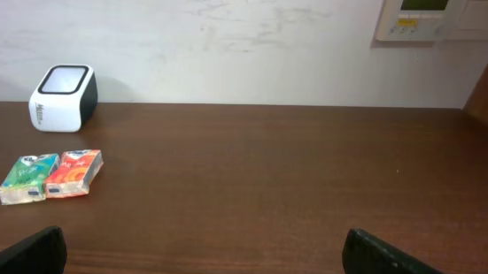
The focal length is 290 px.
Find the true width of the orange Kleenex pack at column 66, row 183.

0.059 metres

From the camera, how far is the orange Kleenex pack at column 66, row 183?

0.349 metres

